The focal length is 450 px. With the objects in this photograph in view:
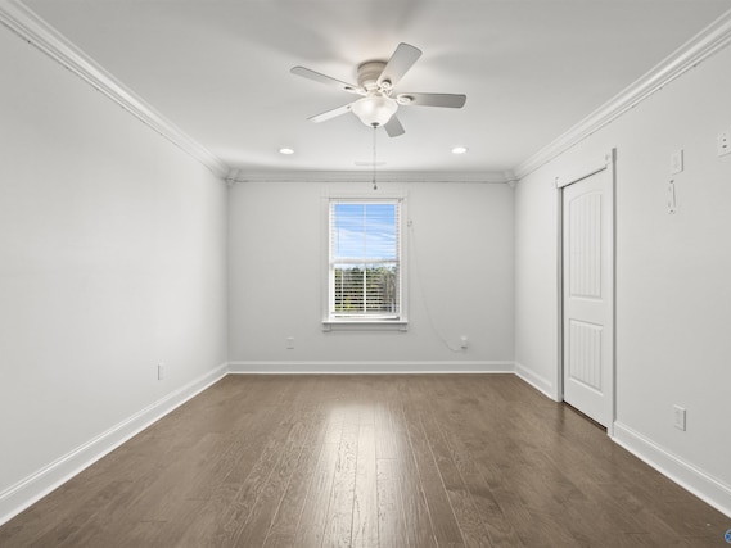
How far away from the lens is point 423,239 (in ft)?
18.2

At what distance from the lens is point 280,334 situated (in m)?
5.51

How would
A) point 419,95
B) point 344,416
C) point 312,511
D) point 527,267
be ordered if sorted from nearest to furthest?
point 312,511 < point 419,95 < point 344,416 < point 527,267

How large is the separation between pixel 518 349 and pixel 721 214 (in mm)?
3322

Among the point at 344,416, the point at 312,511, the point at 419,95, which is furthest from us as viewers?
the point at 344,416

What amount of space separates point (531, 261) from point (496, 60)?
280 cm

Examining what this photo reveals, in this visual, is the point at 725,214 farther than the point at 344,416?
No

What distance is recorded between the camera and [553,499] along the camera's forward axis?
2.35 m

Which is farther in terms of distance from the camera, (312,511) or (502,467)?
(502,467)

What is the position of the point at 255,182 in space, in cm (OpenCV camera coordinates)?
(-134, -111, 553)

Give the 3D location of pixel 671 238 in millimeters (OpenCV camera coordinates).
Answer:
(1818, -214, 2692)

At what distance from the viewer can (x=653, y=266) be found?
2866 millimetres

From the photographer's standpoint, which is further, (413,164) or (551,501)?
(413,164)

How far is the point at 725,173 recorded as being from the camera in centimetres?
231

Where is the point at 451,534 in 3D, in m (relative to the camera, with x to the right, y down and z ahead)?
(0.38, 1.16, 2.02)

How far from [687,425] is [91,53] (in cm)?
397

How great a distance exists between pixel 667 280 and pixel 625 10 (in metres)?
1.53

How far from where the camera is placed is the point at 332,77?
272 centimetres

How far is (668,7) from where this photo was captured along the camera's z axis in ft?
6.99

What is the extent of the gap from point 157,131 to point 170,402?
2290mm

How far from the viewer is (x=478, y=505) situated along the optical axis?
2294mm

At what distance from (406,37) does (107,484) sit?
116 inches

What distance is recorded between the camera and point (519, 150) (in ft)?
15.1
